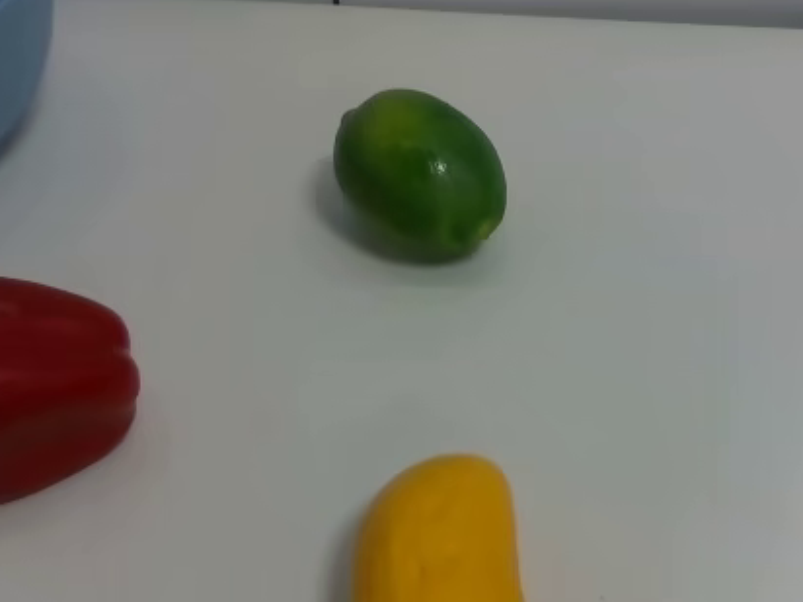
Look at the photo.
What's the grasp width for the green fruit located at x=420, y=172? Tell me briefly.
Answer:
Maybe 7.9 centimeters.
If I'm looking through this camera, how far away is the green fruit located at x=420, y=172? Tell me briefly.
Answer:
About 50.4 centimeters from the camera.
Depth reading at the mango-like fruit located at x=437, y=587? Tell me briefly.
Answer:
37.9 centimeters or so.
